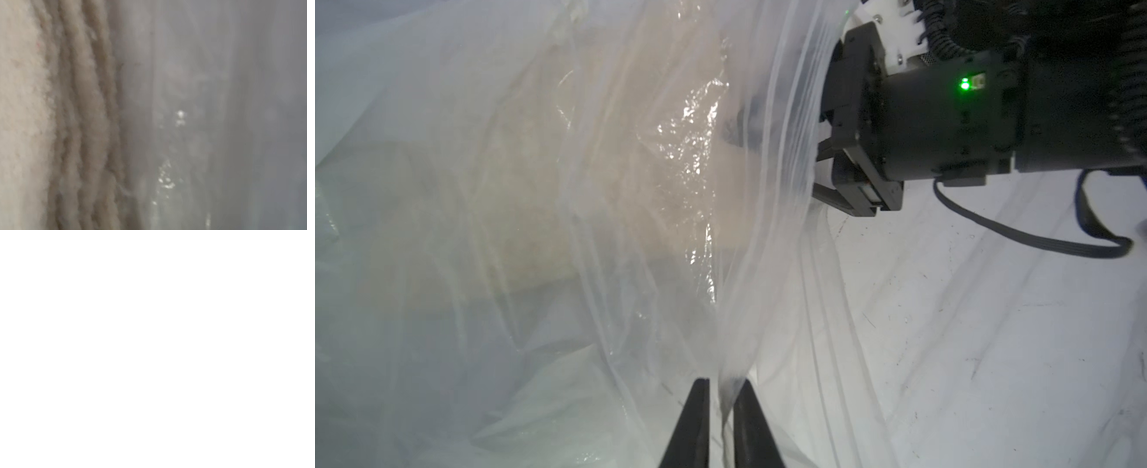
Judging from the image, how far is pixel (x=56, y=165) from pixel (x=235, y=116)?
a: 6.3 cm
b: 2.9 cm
a
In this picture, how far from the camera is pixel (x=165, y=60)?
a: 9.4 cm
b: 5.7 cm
a
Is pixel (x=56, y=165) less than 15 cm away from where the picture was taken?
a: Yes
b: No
a
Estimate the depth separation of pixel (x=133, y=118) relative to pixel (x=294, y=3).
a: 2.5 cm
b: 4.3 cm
a
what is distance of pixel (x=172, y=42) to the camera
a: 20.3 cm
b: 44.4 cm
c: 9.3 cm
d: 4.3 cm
c
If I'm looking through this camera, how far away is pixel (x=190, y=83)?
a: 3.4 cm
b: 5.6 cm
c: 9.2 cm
c
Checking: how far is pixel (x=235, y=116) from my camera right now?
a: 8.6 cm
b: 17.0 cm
a
